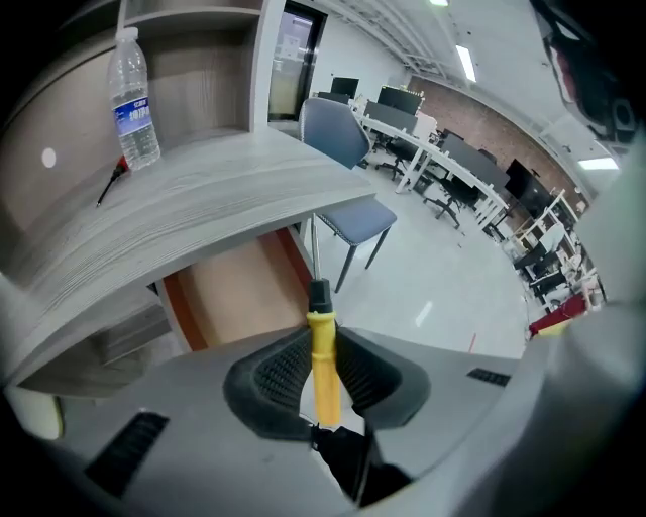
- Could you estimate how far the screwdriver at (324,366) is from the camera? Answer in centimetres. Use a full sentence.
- Along the camera's viewing axis, the screwdriver at (324,366) is 10.3 centimetres out.
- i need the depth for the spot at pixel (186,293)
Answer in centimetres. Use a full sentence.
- In camera coordinates, the spot at pixel (186,293) has a depth of 18.6 centimetres.
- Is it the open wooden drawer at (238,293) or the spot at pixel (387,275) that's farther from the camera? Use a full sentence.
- Looking at the open wooden drawer at (238,293) and the spot at pixel (387,275), the one further back is the spot at pixel (387,275).
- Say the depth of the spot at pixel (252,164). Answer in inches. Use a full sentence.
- In this image, the depth of the spot at pixel (252,164) is roughly 6.8 inches.
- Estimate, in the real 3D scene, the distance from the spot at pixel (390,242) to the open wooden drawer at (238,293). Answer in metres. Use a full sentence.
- Measured point to point, the spot at pixel (390,242) and the open wooden drawer at (238,293) are 1.271 metres apart.
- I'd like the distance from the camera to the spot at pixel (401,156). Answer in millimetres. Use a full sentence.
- Seen from the camera, the spot at pixel (401,156) lies at a depth of 1947 millimetres.
